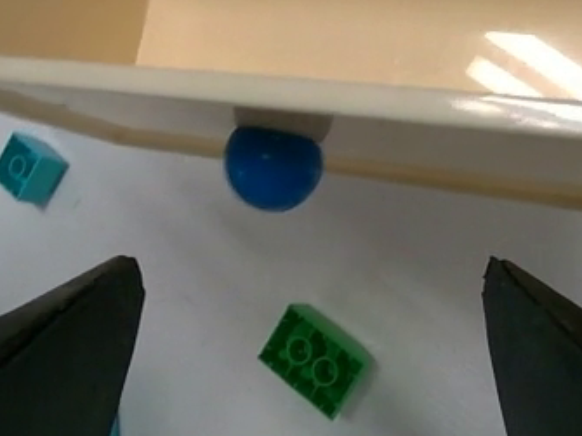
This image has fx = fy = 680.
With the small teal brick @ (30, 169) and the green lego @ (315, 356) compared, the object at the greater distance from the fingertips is the small teal brick.
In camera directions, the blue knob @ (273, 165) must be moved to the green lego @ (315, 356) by 0.000 m to the right, 0.080 m down and 0.192 m forward.
